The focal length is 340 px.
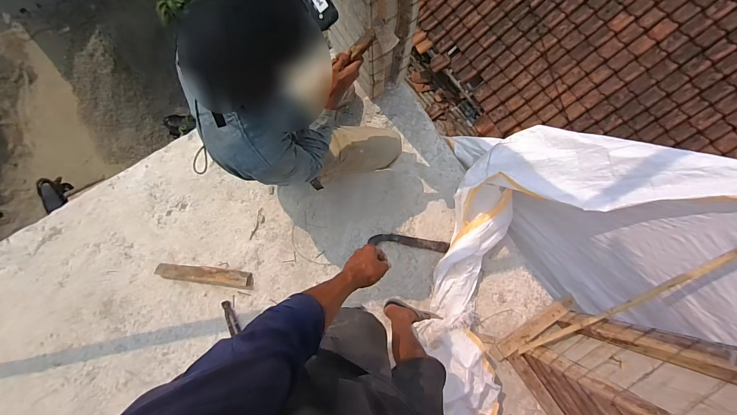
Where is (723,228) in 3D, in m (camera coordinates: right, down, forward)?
(1.105, 0.066, 1.060)

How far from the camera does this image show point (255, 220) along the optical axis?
1.50m

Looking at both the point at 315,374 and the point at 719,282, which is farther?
the point at 719,282

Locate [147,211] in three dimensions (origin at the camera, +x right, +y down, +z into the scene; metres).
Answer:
(-1.003, 0.018, 1.544)

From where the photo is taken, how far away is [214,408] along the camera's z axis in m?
0.24

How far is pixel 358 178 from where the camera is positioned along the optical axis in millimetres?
1483

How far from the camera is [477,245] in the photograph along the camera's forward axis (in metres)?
1.33

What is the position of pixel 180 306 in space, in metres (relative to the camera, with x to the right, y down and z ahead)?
(-0.810, 0.426, 1.468)

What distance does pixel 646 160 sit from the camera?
1151mm

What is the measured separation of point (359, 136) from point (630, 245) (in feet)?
3.55

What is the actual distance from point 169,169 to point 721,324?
224.7 centimetres

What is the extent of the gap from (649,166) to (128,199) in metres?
2.08

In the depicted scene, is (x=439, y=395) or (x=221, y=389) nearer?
(x=221, y=389)

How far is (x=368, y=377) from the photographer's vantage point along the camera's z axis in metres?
0.52

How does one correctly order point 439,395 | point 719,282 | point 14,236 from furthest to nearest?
point 14,236 > point 719,282 > point 439,395

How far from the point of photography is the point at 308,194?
1511 mm

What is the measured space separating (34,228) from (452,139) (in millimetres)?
1994

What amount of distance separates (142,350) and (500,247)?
1.59 meters

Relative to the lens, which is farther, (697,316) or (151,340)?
(151,340)

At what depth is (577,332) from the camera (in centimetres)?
124.3

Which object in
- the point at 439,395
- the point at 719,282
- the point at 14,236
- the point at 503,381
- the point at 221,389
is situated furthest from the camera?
the point at 14,236

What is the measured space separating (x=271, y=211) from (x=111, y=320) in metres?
0.84

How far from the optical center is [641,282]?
1268 millimetres
